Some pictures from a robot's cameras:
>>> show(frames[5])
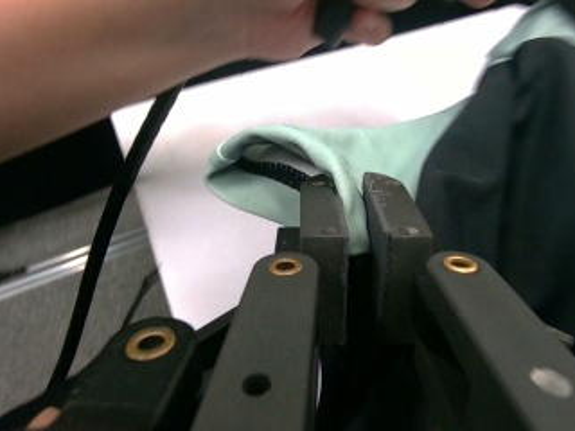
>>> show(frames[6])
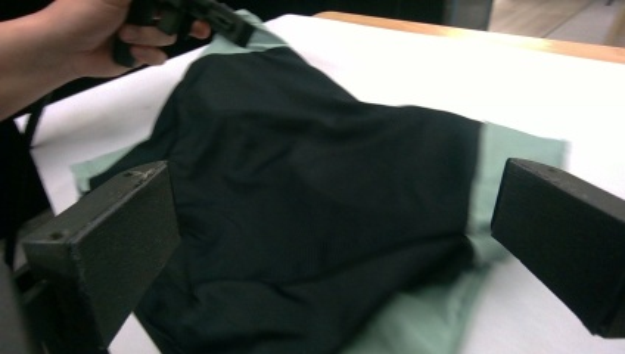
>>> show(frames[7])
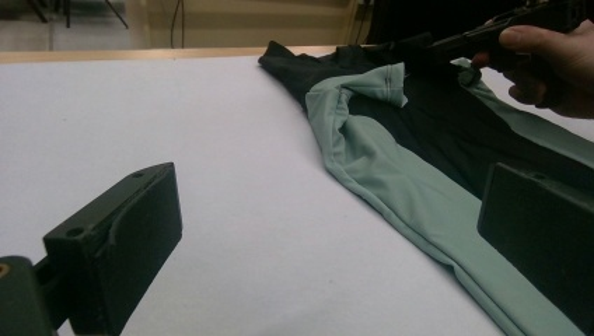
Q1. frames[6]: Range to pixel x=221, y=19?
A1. It's about 30.1 cm away.

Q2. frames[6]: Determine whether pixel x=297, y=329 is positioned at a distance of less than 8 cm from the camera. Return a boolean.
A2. False

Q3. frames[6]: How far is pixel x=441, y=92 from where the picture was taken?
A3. Somewhere near 34.1 cm.

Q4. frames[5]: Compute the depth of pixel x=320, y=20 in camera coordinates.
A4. 19.9 cm, roughly.

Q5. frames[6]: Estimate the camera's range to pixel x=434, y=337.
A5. I'd say 15.9 cm.

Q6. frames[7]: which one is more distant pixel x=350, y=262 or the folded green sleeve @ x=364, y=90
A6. The folded green sleeve @ x=364, y=90 is deeper.

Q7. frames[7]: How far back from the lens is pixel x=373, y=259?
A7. It's roughly 17.8 cm from the lens.

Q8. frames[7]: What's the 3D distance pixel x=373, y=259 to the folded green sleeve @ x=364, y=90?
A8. About 15.7 cm, straight-line.

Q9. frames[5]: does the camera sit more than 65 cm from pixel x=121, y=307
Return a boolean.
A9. True

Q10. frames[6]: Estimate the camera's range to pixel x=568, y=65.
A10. 34.7 cm, roughly.

